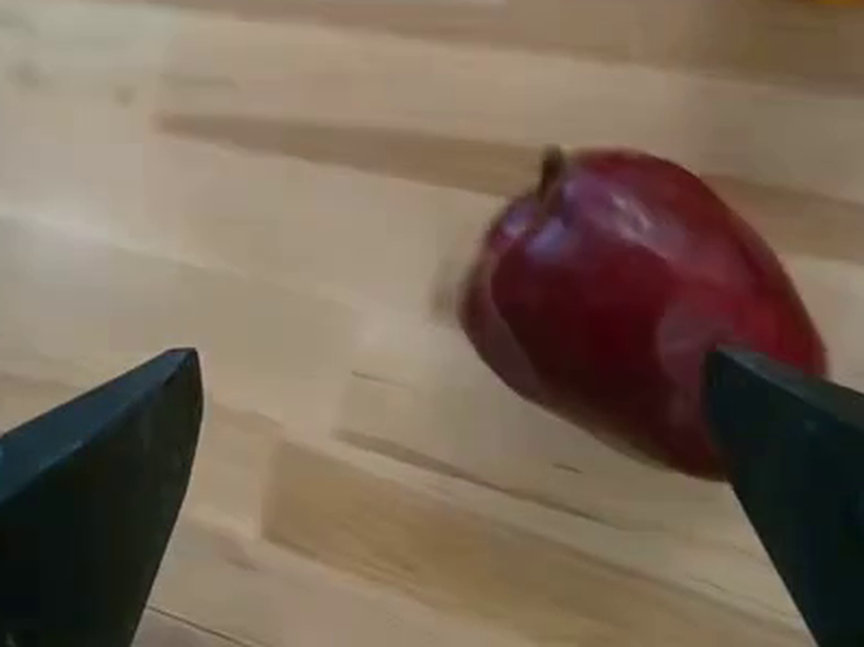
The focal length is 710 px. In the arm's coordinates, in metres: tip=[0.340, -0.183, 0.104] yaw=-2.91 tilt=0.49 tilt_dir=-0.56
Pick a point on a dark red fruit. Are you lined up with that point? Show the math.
Dark red fruit: at (626, 278)
Going straight down, the gripper lands at: (529, 339)
Gap right in the image ≈ 0.022 m
Gap up in the image ≈ 0.014 m
Image right, in the arm's axes = (cos(yaw), sin(yaw)) = (cos(-2.91), sin(-2.91)) = (-0.973, -0.230)
Image up, in the arm's axes = (-sin(yaw), cos(yaw)) = (0.230, -0.973)
Move = gap right * image right + gap up * image up = 0.022 * (-0.973, -0.230) + 0.014 * (0.230, -0.973) = (-0.018, -0.019) m
Goal = tip + move = (0.340, -0.183) + (-0.018, -0.019) = (0.322, -0.202) m
Distance to move = sqrt((-0.018)^2 + (-0.019)^2) = 0.026 m
Lined up (within 0.02 m)? 0.026 >= 0.02, so no
